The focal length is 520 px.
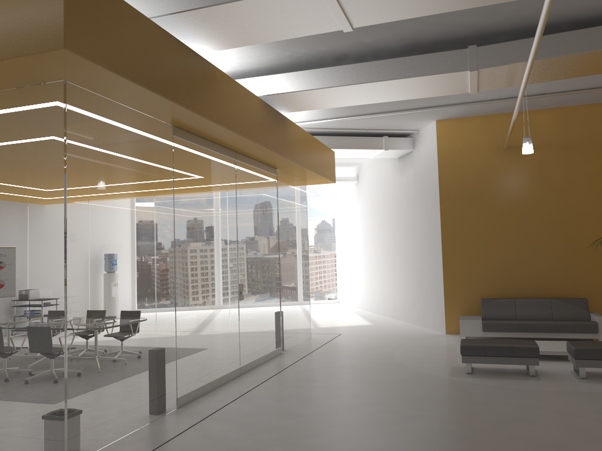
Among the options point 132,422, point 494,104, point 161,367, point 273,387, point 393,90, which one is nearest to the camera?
point 132,422

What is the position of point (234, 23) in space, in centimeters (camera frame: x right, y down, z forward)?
(-69, -208, 537)

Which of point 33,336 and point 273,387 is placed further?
point 273,387

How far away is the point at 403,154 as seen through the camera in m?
12.6

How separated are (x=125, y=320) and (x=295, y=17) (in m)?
3.48

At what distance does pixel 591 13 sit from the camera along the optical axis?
6248 mm

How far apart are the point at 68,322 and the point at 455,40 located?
5.77 m

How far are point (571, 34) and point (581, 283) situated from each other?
550 centimetres

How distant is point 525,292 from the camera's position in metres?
10.4

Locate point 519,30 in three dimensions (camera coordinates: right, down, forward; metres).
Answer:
(2.80, -2.50, 6.67)

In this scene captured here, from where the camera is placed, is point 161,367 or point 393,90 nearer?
point 161,367

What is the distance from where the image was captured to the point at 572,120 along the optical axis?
10.2 m

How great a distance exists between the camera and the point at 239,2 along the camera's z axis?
492 cm

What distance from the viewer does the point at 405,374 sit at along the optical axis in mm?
7308

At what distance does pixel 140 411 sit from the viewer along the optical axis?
5301 mm

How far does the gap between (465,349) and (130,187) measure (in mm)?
4910

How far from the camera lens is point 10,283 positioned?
4.59m

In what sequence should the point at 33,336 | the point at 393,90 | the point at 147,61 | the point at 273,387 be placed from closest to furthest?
1. the point at 33,336
2. the point at 147,61
3. the point at 273,387
4. the point at 393,90

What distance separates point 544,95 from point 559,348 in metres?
4.48

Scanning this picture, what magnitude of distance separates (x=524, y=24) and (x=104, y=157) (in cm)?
526

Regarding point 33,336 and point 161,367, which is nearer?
point 33,336

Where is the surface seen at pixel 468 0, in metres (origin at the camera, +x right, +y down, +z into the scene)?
(1.62, -2.17, 5.03)

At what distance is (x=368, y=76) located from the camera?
279 inches
